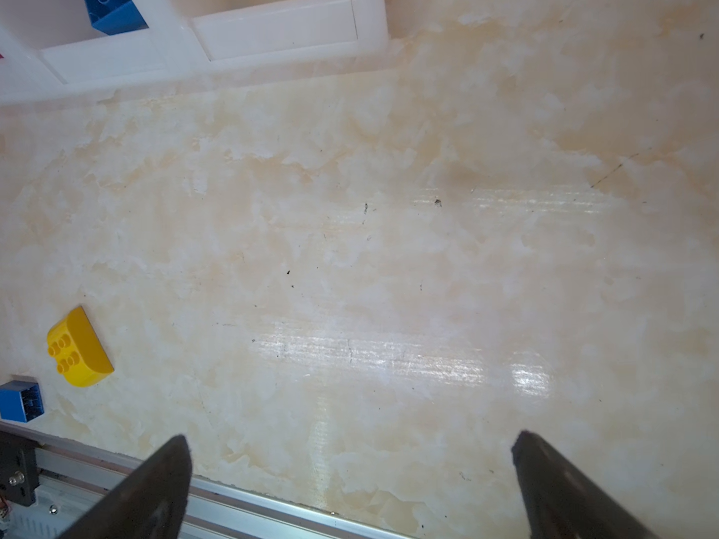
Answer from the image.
**The yellow lego at (75, 349), left or right of the fingertips, and how much?**
left by 23.7 cm

**please estimate depth for the yellow lego at (75, 349)**
around 29.0 cm

